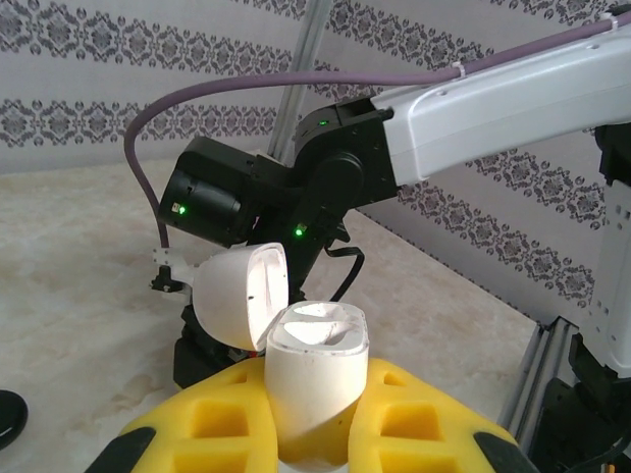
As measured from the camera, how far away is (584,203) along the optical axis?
2.245 ft

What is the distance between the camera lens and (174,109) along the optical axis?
762 mm

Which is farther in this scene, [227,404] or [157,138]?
[157,138]

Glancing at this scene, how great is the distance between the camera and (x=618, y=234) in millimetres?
339

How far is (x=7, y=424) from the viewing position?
0.287 meters

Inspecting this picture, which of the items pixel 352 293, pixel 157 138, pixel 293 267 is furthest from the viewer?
pixel 157 138

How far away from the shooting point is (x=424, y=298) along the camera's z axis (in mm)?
654

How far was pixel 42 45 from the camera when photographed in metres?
0.546

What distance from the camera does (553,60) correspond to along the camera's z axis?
24.9cm

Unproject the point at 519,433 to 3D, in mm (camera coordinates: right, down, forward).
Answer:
(242, 234, 472)

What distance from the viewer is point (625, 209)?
1.065ft

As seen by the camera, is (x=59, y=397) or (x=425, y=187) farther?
(x=425, y=187)

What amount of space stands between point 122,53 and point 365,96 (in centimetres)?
52.1

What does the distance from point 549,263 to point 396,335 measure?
0.380 meters

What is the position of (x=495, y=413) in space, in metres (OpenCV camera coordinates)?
(0.219, 0.215, 0.484)

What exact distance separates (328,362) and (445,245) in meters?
0.822

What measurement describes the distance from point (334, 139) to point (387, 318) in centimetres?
37.7
